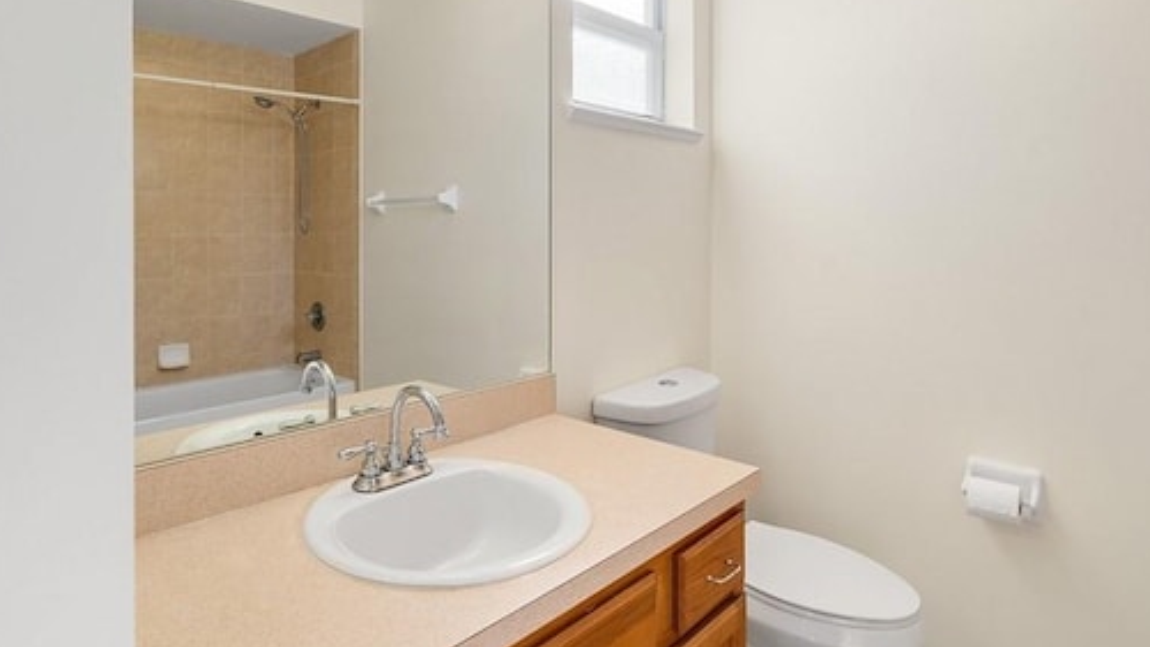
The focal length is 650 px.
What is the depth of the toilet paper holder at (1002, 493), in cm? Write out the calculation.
Edges: (961, 483), (1041, 500)
True span ~ 20.4 cm
Span in the image = sqrt((1041 - 961)**2 + (500 - 483)**2) = 82 px
Distance from the camera = focal length * true span / span in the image = 650 * 20.4 / 82 = 161.7 cm
